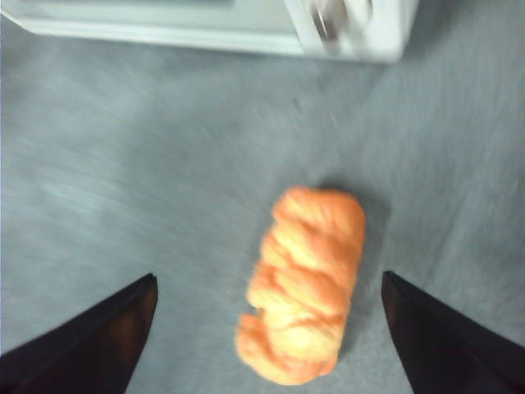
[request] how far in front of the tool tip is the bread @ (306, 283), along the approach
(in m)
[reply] 0.063 m
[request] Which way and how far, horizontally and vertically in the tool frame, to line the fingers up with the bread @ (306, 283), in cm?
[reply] right 1.9 cm, then down 4.3 cm
